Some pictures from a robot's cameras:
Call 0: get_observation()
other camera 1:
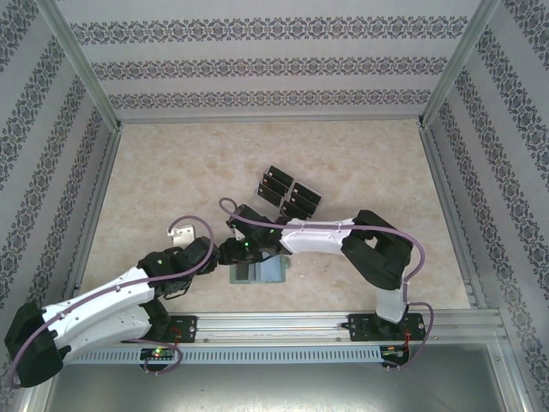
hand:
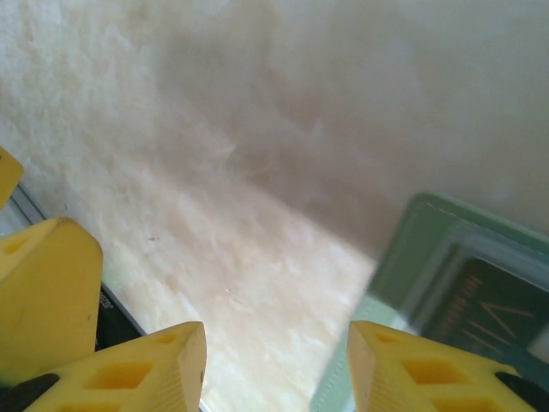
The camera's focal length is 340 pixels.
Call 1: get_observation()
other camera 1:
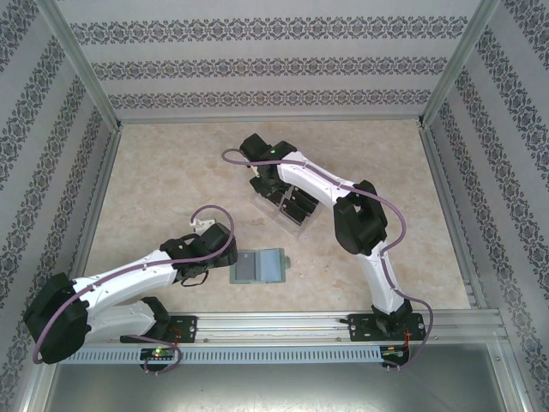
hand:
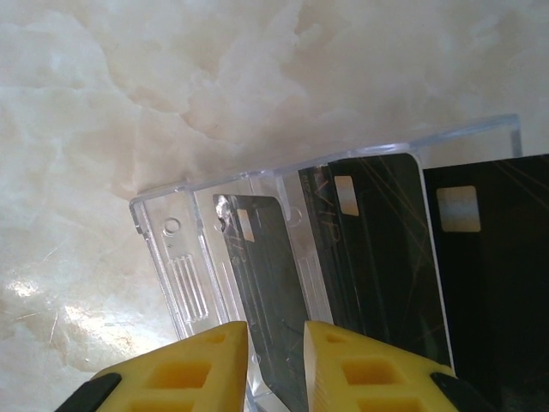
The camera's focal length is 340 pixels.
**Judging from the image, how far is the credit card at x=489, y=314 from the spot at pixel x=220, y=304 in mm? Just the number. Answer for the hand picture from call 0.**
124

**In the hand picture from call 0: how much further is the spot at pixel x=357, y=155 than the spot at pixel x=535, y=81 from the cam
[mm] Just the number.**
32

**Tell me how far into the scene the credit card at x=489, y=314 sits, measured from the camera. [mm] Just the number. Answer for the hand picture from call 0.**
85

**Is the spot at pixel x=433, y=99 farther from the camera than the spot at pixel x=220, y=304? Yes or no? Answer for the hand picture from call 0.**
No.

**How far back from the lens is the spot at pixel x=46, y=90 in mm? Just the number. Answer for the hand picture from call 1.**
140

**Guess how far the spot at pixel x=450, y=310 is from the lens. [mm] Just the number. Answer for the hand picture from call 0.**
91

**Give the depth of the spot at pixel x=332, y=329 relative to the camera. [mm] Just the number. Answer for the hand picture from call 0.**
132

